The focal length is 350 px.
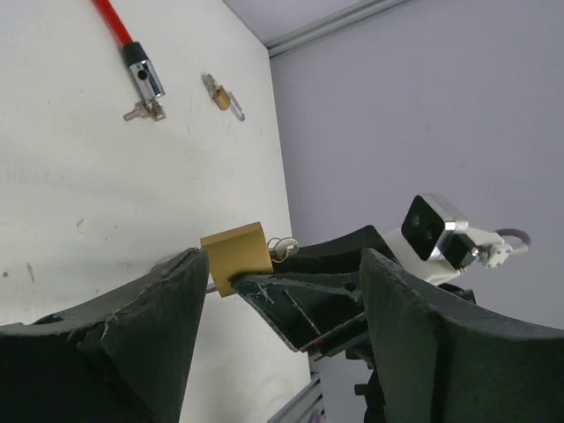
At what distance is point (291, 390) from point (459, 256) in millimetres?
439

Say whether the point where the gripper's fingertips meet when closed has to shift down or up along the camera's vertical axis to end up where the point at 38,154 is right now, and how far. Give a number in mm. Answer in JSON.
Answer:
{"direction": "up", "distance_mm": 67}

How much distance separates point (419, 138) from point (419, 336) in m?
0.637

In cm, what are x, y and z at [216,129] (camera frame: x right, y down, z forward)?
(-10.0, -13.0, 52.2)

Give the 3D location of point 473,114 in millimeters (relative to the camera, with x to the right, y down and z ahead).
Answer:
(345, -182, 618)

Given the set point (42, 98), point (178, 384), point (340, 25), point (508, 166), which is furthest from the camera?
point (340, 25)

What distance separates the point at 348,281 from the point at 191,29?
1.501 feet

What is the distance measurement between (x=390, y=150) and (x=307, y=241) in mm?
248

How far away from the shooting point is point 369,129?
0.697m

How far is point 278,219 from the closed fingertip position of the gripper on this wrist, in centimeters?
50.3

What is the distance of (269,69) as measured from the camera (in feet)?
2.477

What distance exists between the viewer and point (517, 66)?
1.955 ft

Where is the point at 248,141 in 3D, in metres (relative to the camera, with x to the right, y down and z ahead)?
(-0.060, -0.129, 0.605)

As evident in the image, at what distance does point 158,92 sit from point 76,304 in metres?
0.237

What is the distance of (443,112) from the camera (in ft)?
2.100

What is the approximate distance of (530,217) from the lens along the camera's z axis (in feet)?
1.861

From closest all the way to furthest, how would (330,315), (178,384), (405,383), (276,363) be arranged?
(405,383), (178,384), (330,315), (276,363)

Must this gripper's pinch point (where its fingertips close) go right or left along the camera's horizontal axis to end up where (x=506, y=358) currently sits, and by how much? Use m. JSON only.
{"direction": "right", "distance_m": 0.034}

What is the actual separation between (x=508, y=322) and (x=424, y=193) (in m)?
0.613

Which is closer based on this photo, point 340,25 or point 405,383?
point 405,383

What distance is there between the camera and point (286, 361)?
0.584 meters

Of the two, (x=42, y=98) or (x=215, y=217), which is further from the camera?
(x=215, y=217)

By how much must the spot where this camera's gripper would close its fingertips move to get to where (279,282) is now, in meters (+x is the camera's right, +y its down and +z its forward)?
(-0.002, 0.026, 0.079)

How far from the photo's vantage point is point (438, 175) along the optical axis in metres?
0.634

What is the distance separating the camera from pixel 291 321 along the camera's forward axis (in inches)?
9.84

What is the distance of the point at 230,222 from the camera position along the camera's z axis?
0.509 metres

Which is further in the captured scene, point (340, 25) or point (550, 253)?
point (340, 25)
